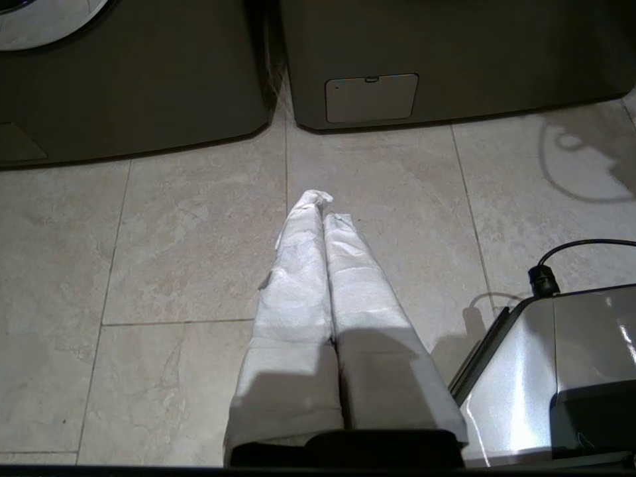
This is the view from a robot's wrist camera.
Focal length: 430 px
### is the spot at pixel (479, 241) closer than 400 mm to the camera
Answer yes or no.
No.

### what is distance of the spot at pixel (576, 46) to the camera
79.0 cm.

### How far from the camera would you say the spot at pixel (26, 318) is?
82.2 cm.

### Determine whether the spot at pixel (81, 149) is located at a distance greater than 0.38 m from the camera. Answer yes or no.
Yes.

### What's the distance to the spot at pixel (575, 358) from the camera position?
46.6 cm.

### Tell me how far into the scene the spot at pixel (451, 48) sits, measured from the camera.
76.3 cm.

